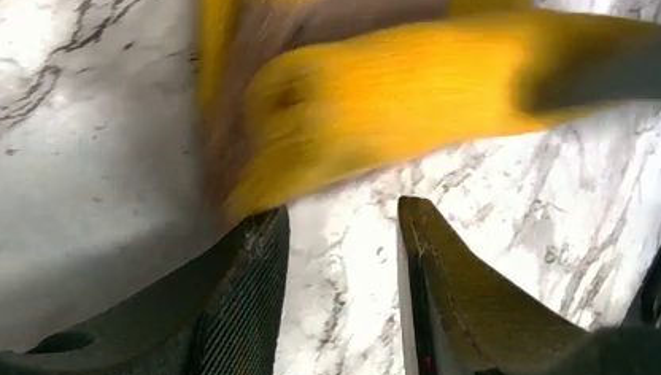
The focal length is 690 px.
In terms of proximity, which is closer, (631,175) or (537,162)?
(537,162)

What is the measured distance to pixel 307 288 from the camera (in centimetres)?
17.6

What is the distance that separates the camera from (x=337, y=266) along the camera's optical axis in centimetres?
18.4

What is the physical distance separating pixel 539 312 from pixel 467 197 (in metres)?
0.149

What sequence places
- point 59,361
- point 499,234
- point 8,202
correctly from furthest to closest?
1. point 499,234
2. point 8,202
3. point 59,361

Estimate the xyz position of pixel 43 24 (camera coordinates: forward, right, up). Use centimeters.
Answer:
(11.1, -4.5, 2.6)

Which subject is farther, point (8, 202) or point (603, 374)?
point (8, 202)

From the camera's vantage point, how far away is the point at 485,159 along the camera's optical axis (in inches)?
9.34

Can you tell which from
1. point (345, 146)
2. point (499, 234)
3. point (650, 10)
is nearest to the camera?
point (345, 146)

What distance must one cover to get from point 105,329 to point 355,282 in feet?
0.379

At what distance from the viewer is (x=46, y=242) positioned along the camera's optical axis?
120 millimetres

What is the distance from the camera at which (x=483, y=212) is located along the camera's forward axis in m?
0.245

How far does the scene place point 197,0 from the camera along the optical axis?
0.132 metres

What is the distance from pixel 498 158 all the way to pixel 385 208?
0.227ft

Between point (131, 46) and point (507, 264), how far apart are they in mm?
190

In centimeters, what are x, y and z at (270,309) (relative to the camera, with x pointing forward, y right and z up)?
(12.5, -1.0, -2.1)

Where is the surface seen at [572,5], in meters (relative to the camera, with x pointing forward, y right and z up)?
(0.272, 0.100, 0.075)

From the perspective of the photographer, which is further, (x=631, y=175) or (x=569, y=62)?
(x=631, y=175)

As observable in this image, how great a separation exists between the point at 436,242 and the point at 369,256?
3.26 inches

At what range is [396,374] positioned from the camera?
220mm

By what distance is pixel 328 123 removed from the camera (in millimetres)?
133

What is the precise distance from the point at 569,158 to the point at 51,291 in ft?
0.782

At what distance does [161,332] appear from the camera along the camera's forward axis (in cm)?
7.9
